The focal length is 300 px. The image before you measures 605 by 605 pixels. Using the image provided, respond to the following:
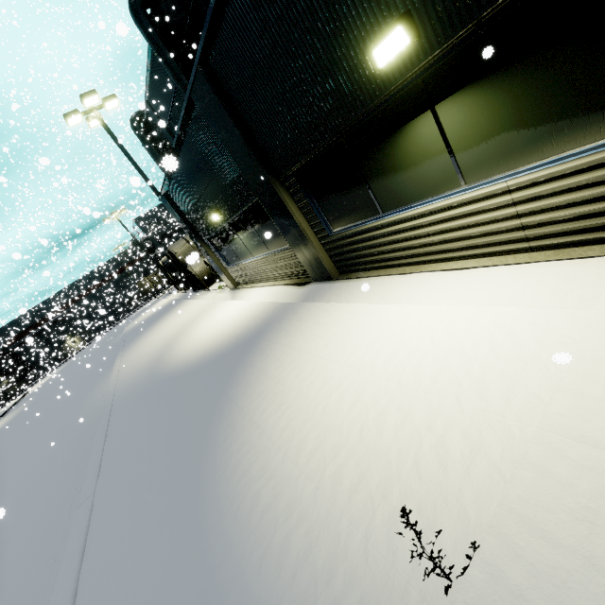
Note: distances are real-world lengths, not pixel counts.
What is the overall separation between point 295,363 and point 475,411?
2733 mm

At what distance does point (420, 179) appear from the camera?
14.3 ft

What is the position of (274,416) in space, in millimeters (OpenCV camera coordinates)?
(-355, 1450, 3852)

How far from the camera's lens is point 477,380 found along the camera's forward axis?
2.59 m

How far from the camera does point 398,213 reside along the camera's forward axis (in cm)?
493

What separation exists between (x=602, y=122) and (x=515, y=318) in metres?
1.91

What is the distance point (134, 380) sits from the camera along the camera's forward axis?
10.1m

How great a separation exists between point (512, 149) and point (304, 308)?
13.9 feet

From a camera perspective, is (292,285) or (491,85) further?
(292,285)

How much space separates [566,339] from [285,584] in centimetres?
282

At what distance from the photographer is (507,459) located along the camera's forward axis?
6.51 feet

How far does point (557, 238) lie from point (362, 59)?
3.17 m

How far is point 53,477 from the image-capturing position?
764cm

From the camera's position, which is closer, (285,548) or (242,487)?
(285,548)

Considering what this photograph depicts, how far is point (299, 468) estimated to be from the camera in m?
2.94

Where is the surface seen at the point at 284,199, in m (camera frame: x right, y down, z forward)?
(-0.40, -2.23, 6.59)

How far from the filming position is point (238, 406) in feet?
15.2

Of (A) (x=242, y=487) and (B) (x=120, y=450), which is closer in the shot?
(A) (x=242, y=487)

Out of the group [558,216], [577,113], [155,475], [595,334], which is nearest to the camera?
[595,334]

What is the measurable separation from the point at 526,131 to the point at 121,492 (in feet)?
22.9

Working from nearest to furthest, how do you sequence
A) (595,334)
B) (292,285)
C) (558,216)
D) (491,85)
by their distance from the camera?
(595,334), (491,85), (558,216), (292,285)

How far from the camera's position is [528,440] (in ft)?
6.55

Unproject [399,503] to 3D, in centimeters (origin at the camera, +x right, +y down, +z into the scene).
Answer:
(69, 143, 216)
